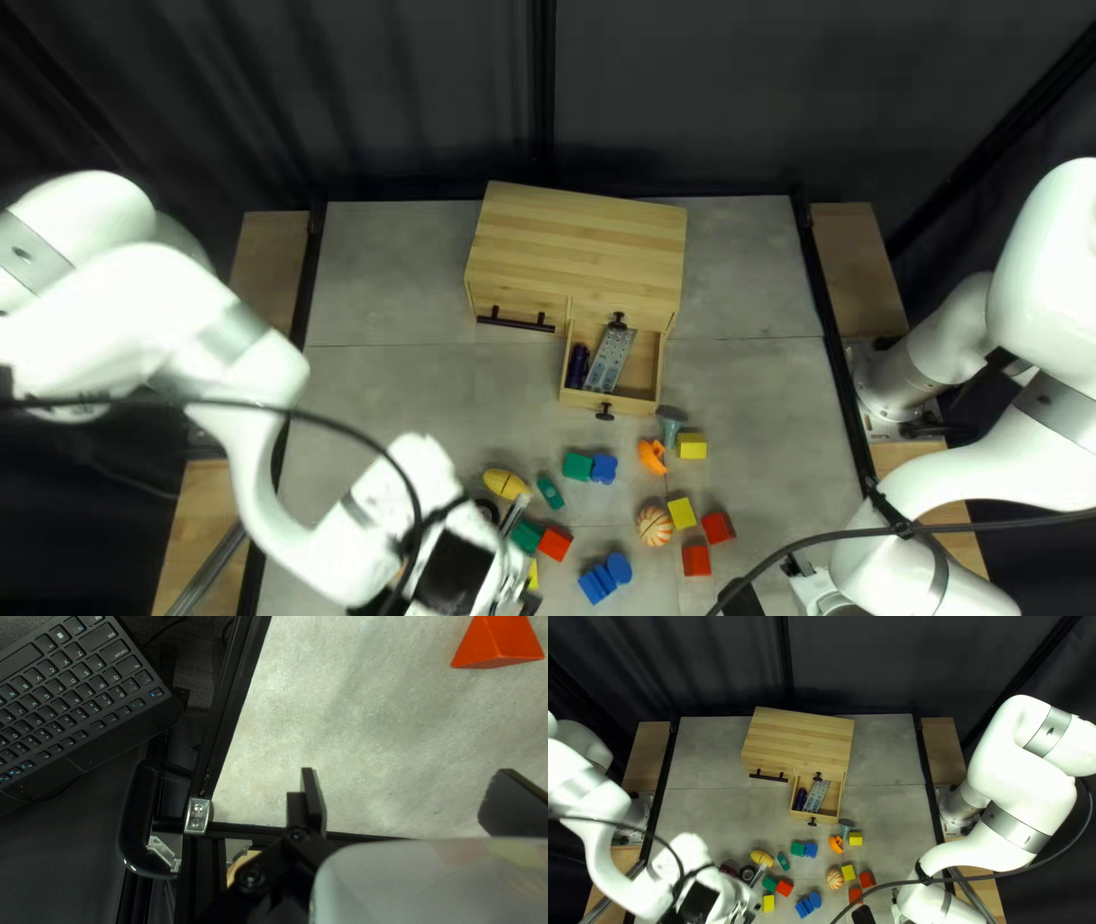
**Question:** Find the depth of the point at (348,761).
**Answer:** 28.8 centimetres.

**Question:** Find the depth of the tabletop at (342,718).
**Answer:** 25.4 centimetres.

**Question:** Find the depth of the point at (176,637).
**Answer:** 96.8 centimetres.

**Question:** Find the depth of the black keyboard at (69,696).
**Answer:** 35.6 centimetres.

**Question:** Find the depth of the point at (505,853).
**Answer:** 7.7 centimetres.

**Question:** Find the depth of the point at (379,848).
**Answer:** 8.0 centimetres.

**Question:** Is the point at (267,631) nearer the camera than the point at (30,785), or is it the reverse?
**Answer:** The point at (267,631).

